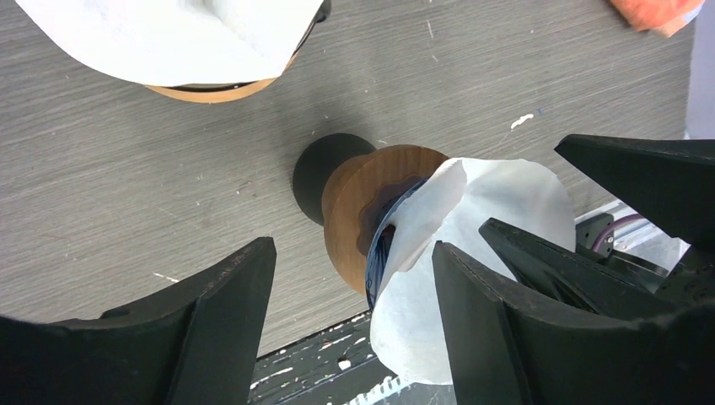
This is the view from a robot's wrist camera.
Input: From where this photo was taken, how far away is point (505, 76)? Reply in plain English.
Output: Roughly 38.4cm from the viewpoint.
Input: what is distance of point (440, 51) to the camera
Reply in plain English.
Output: The depth is 35.2cm.
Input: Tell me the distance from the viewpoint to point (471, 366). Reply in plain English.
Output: Estimated at 10.0cm.
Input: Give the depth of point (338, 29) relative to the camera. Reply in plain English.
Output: Maybe 31.5cm.
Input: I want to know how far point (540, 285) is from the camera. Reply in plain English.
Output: Estimated at 15.3cm.
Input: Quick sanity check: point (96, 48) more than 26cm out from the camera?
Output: No.
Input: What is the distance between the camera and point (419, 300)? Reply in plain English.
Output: It's roughly 16.2cm from the lens.
